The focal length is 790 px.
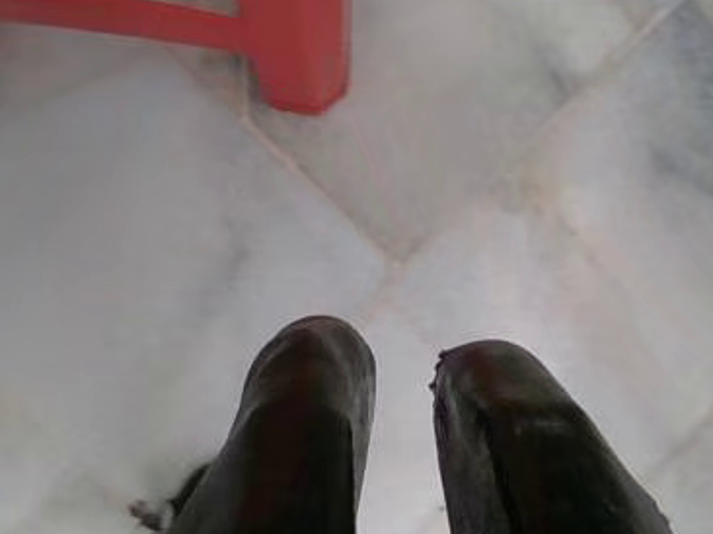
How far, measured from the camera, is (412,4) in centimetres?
65.9

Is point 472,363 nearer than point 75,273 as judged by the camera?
Yes

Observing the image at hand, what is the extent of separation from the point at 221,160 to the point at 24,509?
0.321m

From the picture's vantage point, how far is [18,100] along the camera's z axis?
24.58 inches

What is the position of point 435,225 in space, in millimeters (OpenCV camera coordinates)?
(64, -34, 655)

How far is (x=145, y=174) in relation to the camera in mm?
632

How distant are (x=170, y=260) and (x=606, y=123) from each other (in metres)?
0.381

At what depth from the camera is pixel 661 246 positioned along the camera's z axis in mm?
673

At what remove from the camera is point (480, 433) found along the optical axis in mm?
74

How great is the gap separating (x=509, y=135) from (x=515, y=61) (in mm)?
62

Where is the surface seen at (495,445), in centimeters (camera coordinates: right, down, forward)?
(1.2, 1.6, 7.0)

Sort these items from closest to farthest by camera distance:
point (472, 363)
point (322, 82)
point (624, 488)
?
1. point (624, 488)
2. point (472, 363)
3. point (322, 82)

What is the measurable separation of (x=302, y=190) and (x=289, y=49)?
0.137 meters

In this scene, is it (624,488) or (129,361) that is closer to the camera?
(624,488)

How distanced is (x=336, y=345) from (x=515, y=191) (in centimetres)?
59.4

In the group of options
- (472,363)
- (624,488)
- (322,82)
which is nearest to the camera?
(624,488)

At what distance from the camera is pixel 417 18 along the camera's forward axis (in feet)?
2.160

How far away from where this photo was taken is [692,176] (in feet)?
2.220

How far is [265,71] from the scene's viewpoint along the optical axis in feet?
1.884

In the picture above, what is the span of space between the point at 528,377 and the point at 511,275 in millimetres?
590

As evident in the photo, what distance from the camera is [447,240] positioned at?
0.656m

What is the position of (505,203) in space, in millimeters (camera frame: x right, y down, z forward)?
(123, -52, 661)

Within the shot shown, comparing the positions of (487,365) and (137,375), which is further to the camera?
(137,375)
